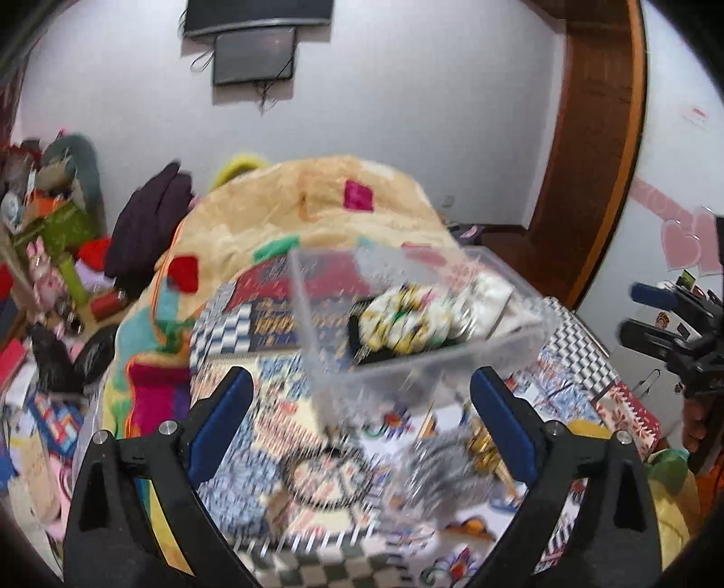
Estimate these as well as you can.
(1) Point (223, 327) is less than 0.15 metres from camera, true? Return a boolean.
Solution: False
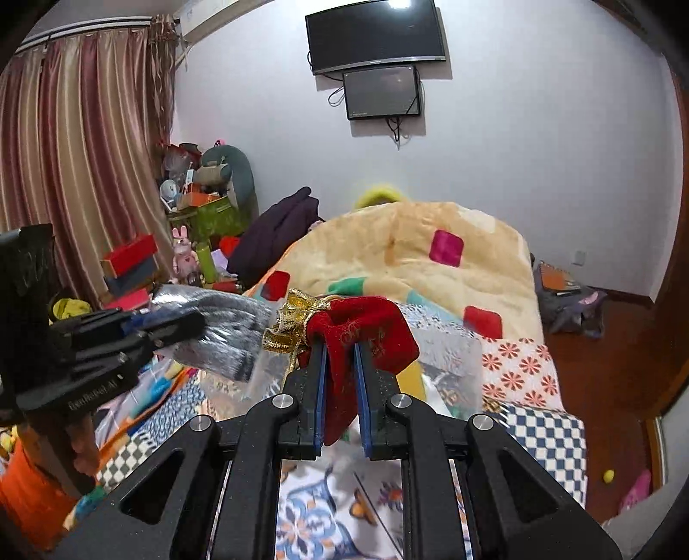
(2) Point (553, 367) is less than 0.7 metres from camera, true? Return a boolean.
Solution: True
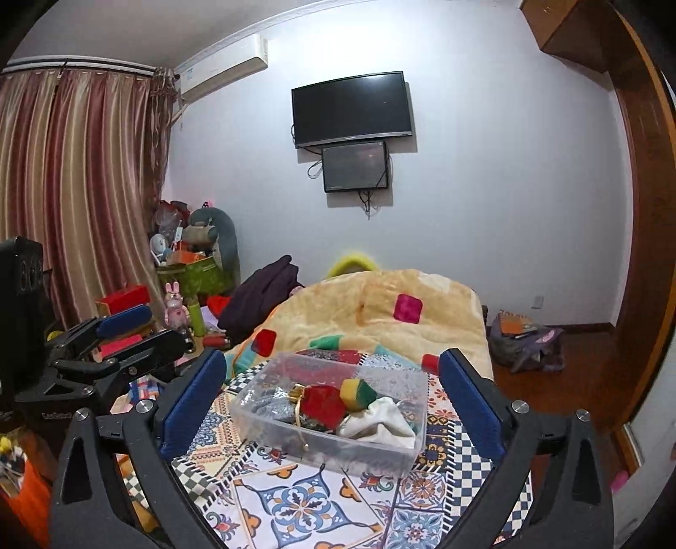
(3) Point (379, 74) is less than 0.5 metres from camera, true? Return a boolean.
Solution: False
